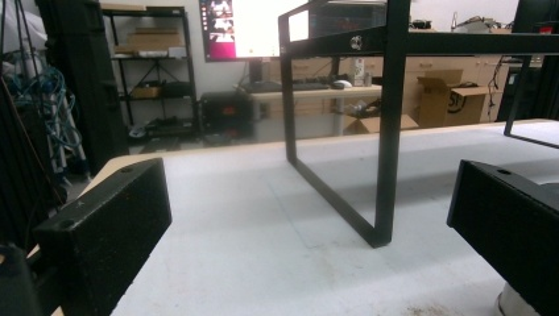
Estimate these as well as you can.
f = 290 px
Prompt: Okay, how far behind pixel <437, 188> does pixel <215, 23> sit?
Response: roughly 1.20 m

Prompt: does pixel <226, 104> exceed 5 m in distance from the camera
Response: no

Prompt: Can you tell me which is farther away, pixel <272, 48> or pixel <219, 300>?
Response: pixel <272, 48>

Prompt: For pixel <16, 158> and pixel <107, 167>, which is farther from the camera?
Response: pixel <16, 158>

Prompt: How far is pixel <215, 23> to pixel <219, 300>?
Response: roughly 1.59 m

